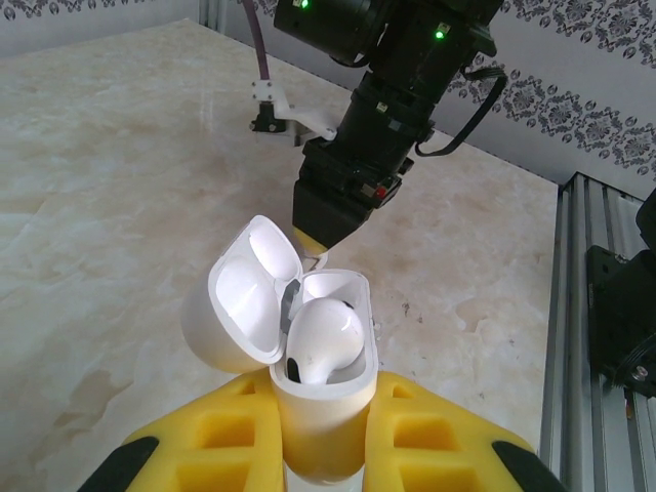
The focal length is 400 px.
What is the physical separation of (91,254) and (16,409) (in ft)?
0.415

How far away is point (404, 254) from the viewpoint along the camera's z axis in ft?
1.350

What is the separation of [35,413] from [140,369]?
60 millimetres

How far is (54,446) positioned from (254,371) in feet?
0.705

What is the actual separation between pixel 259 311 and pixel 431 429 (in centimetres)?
4.0

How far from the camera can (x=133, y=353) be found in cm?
27.4

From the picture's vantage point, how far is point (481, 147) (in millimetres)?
702

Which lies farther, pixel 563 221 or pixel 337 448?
pixel 563 221

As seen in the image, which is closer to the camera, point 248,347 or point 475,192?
point 248,347

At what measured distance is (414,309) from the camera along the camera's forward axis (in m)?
0.362

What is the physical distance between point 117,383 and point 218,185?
0.227 metres

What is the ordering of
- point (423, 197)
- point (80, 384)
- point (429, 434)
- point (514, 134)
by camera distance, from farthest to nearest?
point (514, 134) → point (423, 197) → point (80, 384) → point (429, 434)

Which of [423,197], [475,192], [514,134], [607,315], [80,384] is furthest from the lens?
[514,134]

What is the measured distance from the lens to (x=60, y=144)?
41.0 cm

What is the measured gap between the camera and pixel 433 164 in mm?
562

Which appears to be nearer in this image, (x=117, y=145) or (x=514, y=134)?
(x=117, y=145)

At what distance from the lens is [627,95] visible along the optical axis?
571 millimetres

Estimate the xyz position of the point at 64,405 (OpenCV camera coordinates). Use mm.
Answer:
(-155, 94, 241)

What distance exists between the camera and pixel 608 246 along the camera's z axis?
0.517 m

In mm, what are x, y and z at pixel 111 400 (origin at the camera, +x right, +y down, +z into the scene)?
(-131, 94, 249)

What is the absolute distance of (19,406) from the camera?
23.5cm

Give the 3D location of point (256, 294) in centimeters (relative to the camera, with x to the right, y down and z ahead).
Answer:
(-1.4, 1.0, 8.6)

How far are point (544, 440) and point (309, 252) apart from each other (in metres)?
0.231
